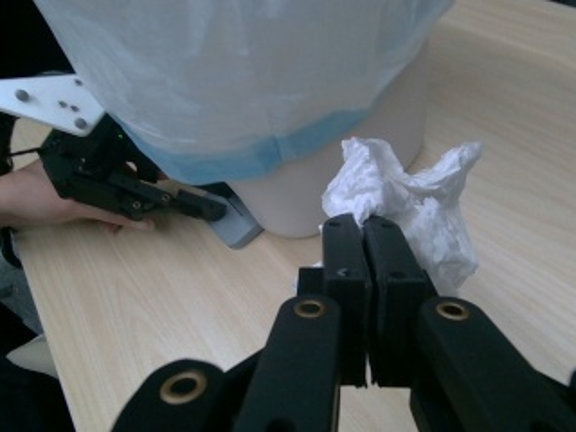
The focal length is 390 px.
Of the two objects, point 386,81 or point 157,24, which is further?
point 386,81

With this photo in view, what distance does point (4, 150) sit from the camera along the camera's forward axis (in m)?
0.335

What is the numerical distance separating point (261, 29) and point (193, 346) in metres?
0.230

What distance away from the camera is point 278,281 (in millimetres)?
308

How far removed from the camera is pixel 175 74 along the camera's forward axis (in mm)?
171

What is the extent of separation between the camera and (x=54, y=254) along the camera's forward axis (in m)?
0.392

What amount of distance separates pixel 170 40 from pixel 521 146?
0.290 m

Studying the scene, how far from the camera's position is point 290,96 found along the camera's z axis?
7.19 inches

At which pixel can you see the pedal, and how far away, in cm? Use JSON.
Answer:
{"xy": [242, 229], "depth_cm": 33.2}

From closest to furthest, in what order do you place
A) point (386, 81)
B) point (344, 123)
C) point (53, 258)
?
point (386, 81), point (344, 123), point (53, 258)

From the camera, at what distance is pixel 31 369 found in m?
0.414

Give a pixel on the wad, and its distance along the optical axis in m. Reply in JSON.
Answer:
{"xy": [423, 198], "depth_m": 0.136}

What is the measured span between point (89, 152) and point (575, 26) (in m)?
0.472

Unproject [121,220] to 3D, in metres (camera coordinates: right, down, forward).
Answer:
(-0.138, 0.004, 0.338)

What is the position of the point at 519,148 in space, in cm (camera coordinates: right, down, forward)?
(19.6, -5.7, 31.5)

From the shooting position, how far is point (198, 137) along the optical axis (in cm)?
20.0

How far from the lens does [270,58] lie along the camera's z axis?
0.542 feet

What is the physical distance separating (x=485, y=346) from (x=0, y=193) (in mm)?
385

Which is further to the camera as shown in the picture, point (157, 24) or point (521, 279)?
point (521, 279)
